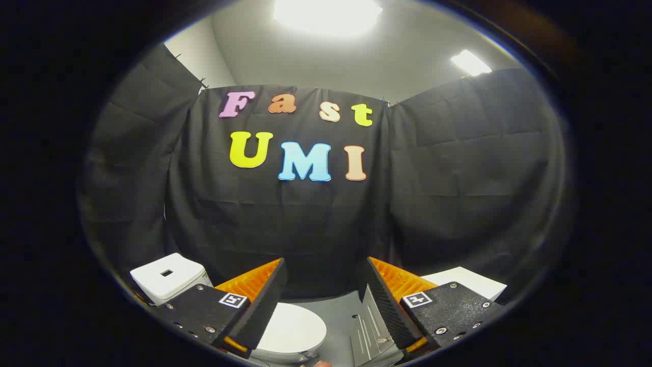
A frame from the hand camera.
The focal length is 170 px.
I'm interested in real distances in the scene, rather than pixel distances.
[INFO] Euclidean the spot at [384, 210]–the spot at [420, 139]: 65.1 centimeters
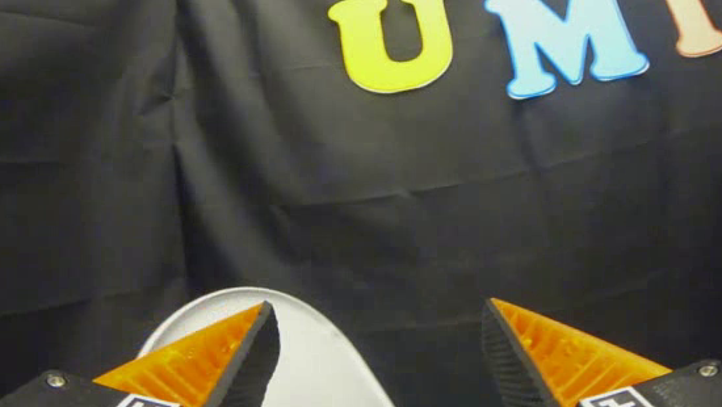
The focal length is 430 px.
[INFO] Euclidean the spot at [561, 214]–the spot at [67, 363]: 118.6 centimeters
